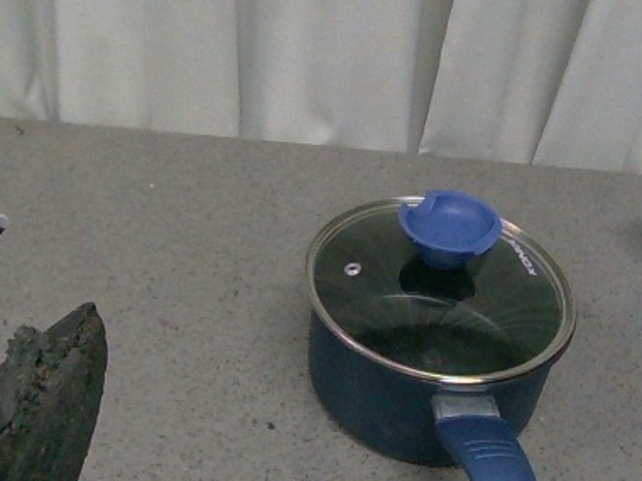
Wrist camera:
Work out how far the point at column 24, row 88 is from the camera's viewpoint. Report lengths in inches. 29.1 inches
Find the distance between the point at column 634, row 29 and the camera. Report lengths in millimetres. 624 millimetres
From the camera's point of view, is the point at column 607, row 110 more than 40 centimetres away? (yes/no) yes
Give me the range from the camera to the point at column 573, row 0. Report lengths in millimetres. 636 millimetres
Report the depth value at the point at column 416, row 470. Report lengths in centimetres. 41.3 centimetres
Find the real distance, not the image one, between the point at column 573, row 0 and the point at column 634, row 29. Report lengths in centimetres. 6.2 centimetres
